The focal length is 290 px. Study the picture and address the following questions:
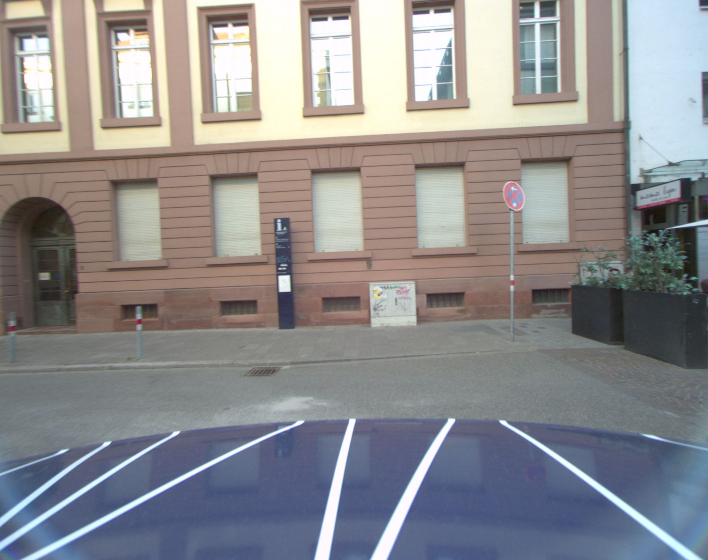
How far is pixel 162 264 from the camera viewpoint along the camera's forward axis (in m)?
7.69

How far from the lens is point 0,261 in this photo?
788 centimetres

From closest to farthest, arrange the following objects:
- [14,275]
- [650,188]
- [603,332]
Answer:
[603,332] < [650,188] < [14,275]

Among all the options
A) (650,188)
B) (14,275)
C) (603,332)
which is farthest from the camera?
(14,275)

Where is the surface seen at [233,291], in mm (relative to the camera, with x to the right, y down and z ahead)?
(-3160, 294, 7667)

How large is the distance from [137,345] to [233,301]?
7.77 feet

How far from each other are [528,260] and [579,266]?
1297mm

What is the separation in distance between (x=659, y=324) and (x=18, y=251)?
47.6 feet

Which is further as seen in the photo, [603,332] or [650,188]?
[650,188]

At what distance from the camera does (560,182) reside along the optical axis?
7.58m

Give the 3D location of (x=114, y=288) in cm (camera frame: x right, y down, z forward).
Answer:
(-638, 22, 779)

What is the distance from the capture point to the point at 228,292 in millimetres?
7718

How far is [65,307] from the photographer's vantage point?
8.50 m

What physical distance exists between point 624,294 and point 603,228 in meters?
3.33

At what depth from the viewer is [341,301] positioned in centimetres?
756

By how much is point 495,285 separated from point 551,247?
1.84 m

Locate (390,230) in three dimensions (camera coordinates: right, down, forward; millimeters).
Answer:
(926, -1284, 7513)

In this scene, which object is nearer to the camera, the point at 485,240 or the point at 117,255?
the point at 485,240

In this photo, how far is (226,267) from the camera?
7.61m

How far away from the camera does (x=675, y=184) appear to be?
728 cm

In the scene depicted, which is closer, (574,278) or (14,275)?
(574,278)

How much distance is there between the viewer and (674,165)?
729 cm

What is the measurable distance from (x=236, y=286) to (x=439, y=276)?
5294 mm
